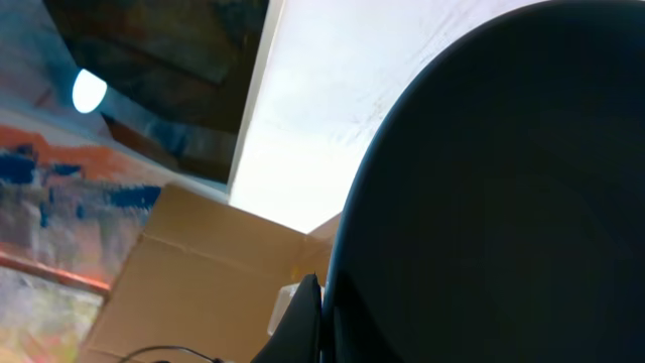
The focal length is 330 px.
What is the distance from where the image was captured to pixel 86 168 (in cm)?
119.3

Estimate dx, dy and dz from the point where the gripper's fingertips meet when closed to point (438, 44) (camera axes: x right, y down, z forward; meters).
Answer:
(0.160, -0.216, 0.341)

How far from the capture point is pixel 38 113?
1195mm

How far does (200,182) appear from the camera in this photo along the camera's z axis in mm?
1303

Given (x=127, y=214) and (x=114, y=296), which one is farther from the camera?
(x=127, y=214)

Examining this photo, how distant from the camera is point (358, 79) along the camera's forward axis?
0.532m

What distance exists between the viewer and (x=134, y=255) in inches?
44.70

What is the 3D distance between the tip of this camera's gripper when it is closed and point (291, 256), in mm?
1284

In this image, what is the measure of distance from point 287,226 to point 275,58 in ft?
3.064

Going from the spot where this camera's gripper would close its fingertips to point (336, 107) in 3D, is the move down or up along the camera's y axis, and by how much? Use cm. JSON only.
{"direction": "up", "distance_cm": 17.0}

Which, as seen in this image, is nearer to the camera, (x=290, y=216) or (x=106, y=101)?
(x=106, y=101)

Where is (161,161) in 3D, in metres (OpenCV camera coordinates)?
(-0.601, -0.069, 1.243)

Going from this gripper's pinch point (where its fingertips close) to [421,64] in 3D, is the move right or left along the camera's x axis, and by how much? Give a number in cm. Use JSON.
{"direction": "right", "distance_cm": 14.8}

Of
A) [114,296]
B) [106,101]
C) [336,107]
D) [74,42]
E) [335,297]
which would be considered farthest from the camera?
[114,296]

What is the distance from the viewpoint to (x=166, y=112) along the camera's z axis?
3.049 feet

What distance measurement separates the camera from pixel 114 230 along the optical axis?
1.158 metres

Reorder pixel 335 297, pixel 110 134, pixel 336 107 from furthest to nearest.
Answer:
pixel 110 134 > pixel 336 107 > pixel 335 297

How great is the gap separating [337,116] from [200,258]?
33.42 inches

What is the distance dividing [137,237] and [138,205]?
121 millimetres

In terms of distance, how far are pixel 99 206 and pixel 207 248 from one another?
0.410m

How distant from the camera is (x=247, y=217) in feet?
4.397

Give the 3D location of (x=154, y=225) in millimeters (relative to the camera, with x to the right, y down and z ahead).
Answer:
(-604, 167, 1194)

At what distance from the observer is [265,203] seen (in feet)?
3.962

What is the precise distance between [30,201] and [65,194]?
9.8cm

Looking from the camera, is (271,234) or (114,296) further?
(271,234)

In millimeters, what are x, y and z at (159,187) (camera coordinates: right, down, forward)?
(-618, 28, 1261)

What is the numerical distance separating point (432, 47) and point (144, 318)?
1166 millimetres
